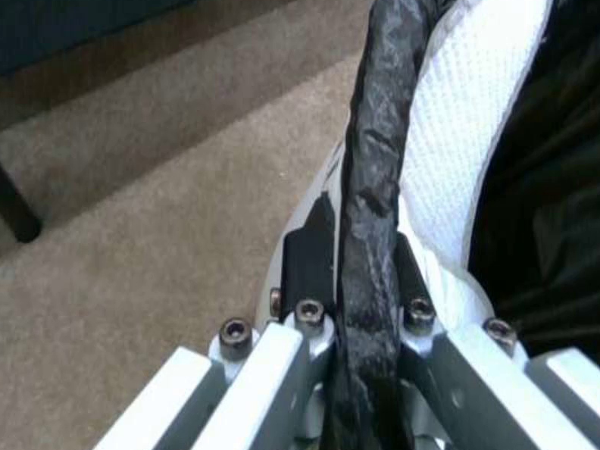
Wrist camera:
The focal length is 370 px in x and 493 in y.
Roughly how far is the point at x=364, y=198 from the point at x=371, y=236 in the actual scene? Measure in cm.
0.8 centimetres.

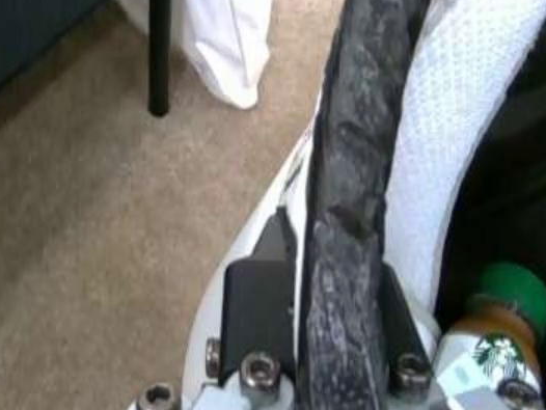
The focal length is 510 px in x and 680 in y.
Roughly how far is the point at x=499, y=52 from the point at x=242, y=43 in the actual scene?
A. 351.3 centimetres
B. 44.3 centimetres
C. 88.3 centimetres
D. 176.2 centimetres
B

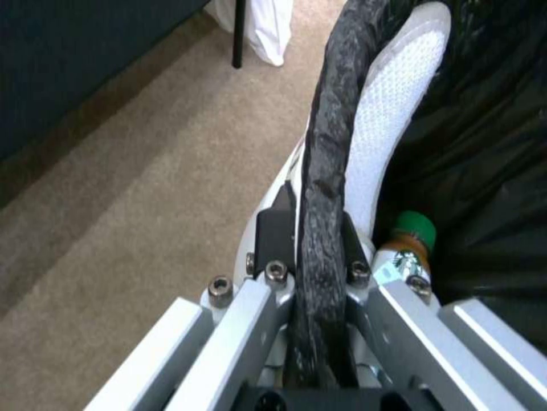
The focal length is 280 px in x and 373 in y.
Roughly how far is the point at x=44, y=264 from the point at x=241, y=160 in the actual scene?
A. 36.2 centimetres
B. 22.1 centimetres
A

